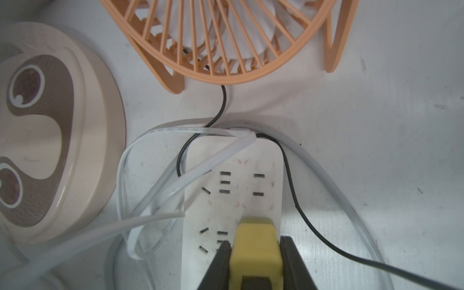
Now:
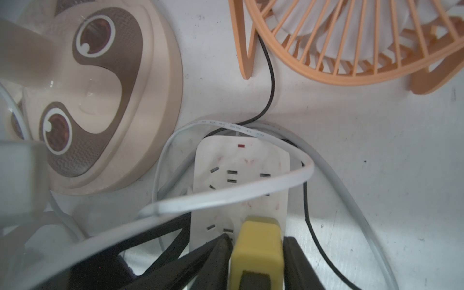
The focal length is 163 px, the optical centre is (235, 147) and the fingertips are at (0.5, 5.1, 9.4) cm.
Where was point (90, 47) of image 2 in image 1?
[23, 98]
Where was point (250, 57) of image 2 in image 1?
[174, 74]
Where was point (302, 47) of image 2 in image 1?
[206, 63]
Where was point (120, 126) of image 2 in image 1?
[66, 166]
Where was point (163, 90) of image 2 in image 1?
[102, 122]
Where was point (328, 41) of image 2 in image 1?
[224, 47]
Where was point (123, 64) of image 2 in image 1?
[58, 107]
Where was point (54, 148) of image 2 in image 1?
[8, 203]
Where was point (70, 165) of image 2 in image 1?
[26, 215]
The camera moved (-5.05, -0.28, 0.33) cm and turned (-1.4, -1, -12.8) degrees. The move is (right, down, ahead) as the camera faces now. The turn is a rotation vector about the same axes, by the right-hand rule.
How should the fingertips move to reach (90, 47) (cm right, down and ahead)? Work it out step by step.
Match in image 1: (23, 98)
Lens distortion: small
Without the rotation = (23, 98) rotated by (1.4, 1, 12.8) degrees = (44, 50)
Disparity in x = 44 − 90 = -46 px
Pixels from centre = 44 − 235 = -191 px
Depth = (focal length × move right − pixels from centre × move ahead) / disparity = (163 × (-5.05) − (-191) × 0.33) / (-46) = (-823.15 − (-63.03)) / (-46) = -760.12 / (-46) = 16.5 cm
Right of the camera ≈ -14.8 cm
Down from the camera ≈ -9.5 cm
Offset = (right, down, depth) − fingertips = (-14.8, -9.5, 16.5) − (0.5, 5.1, 9.4) = (-15.3, -14.6, 7.1) cm
Would closing now pinch that exact spot? no
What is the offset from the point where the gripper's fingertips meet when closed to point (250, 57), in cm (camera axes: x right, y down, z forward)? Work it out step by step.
Match in image 1: (174, 74)
Lens distortion: small
Without the rotation = (174, 74) rotated by (1.4, 1, 12.8) degrees = (195, 58)
Disparity in x = 195 − 250 = -55 px
Pixels from centre = 195 − 235 = -40 px
Depth = (focal length × move right − pixels from centre × move ahead) / disparity = (163 × (-5.05) − (-40) × 0.33) / (-55) = (-823.15 − (-13.2)) / (-55) = -809.95 / (-55) = 14.7 cm
Right of the camera ≈ 1.4 cm
Down from the camera ≈ -7.6 cm
Offset = (right, down, depth) − fingertips = (1.4, -7.6, 14.7) − (0.5, 5.1, 9.4) = (0.9, -12.7, 5.3) cm
Would closing now pinch that exact spot? no
